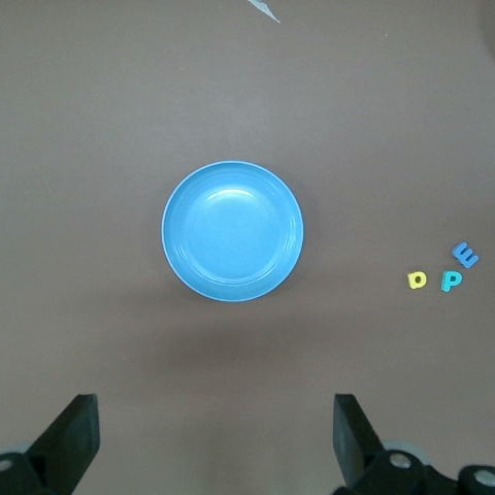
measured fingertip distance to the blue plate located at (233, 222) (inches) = 16.5
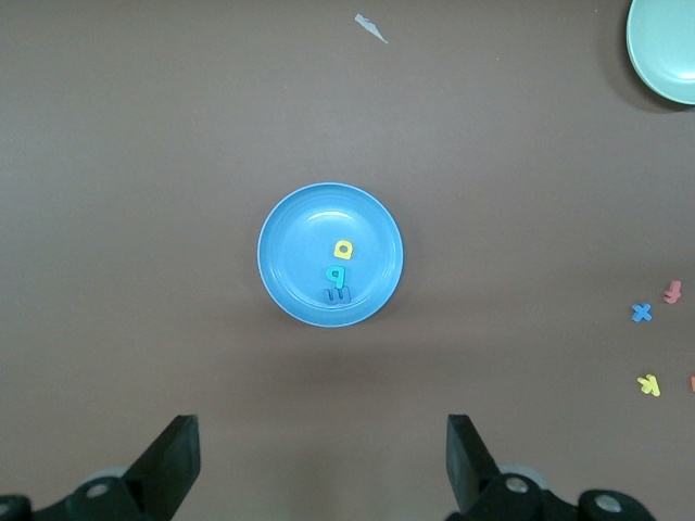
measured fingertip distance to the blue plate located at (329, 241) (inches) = 16.9
